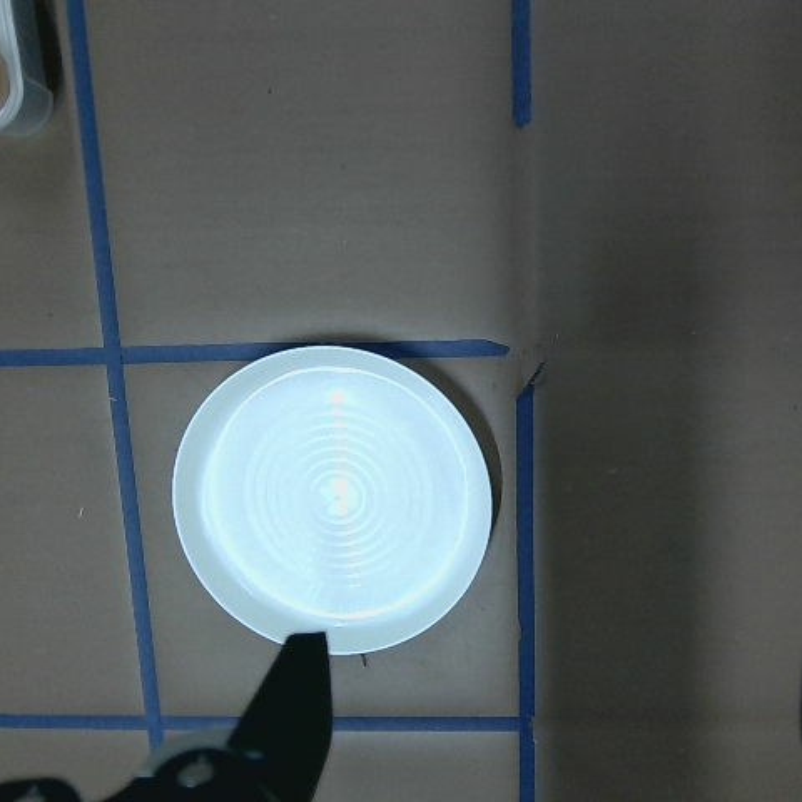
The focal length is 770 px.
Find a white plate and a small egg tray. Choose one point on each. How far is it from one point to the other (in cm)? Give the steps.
White plate: at (335, 493), depth ~ 44.9 cm
Small egg tray: at (7, 29), depth ~ 38.6 cm
Difference in the image plane ~ 28.5 cm
Depth difference = 44.9 - 38.6 = 6.3 cm
Straight-line distance = sqrt(difference in the image plane**2 + depth difference**2) = sqrt(28.5**2 + 6.3**2) = 29.2 cm
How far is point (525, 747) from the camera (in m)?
0.480
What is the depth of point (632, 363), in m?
0.432
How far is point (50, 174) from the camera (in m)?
0.427
